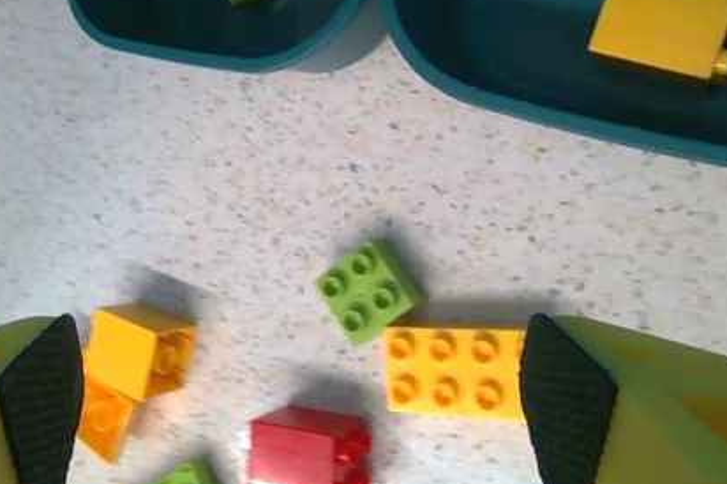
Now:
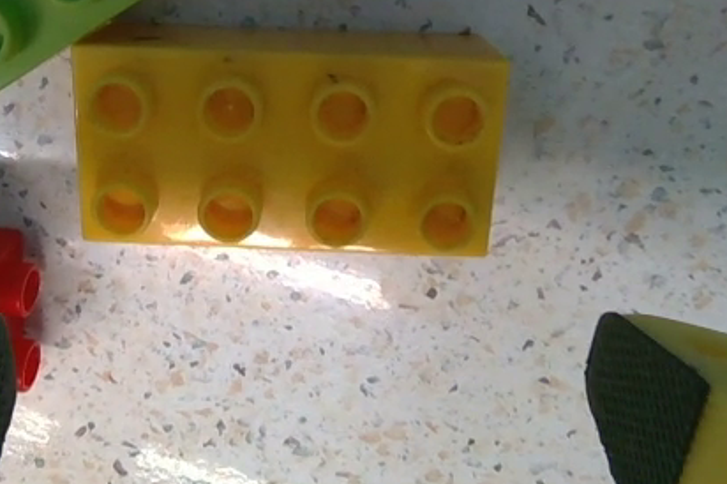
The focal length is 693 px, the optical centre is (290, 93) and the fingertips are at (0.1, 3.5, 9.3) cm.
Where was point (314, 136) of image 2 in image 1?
[474, 363]
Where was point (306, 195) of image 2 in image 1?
[473, 389]
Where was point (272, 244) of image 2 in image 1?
[462, 411]
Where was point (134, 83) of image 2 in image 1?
[405, 340]
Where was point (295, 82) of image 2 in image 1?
[465, 340]
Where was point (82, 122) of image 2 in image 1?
[386, 357]
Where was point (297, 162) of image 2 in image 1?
[468, 374]
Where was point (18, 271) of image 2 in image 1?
[361, 433]
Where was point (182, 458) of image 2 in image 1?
out of view
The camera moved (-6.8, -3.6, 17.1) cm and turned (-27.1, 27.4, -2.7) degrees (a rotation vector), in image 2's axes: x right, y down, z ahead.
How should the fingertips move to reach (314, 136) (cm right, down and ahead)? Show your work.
Match in image 1: (474, 363)
Lens distortion: small
Corrected for the turn = (474, 363) rotated by (27.1, -27.4, 2.7) degrees = (124, 16)
Disparity in x = 124 - 314 = -190 px
Pixels from centre = 124 - 290 = -166 px
Depth = (focal length * move right - pixels from centre * move ahead) / disparity = (693 * (-6.8) - (-166) * 17.1) / (-190) = (-4712.4 - (-2838.6)) / (-190) = -1873.8 / (-190) = 9.9 cm
Right of the camera = (x - centre x) * depth / focal length = (314 - 290) * 9.9 / 693 = 0.3 cm
Down from the camera = (y - centre y) * depth / focal length = (136 - 93) * 9.9 / 693 = 0.6 cm
From the fingertips = (right, down, depth) - fingertips = (0.3, 0.6, 9.9) - (0.1, 3.5, 9.3) = (0.2, -2.9, 0.6) cm
Between the fingers? no
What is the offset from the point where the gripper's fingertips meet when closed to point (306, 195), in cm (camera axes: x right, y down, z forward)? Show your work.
Match in image 1: (473, 389)
Lens distortion: small
Corrected for the turn = (473, 389) rotated by (27.1, -27.4, 2.7) degrees = (122, 38)
Disparity in x = 122 - 306 = -184 px
Pixels from centre = 122 - 290 = -168 px
Depth = (focal length * move right - pixels from centre * move ahead) / disparity = (693 * (-6.8) - (-168) * 17.1) / (-184) = (-4712.4 - (-2872.8)) / (-184) = -1839.6 / (-184) = 10.0 cm
Right of the camera = (x - centre x) * depth / focal length = (306 - 290) * 10.0 / 693 = 0.2 cm
Down from the camera = (y - centre y) * depth / focal length = (195 - 93) * 10.0 / 693 = 1.5 cm
From the fingertips = (right, down, depth) - fingertips = (0.2, 1.5, 10.0) - (0.1, 3.5, 9.3) = (0.1, -2.0, 0.7) cm
Between the fingers? no
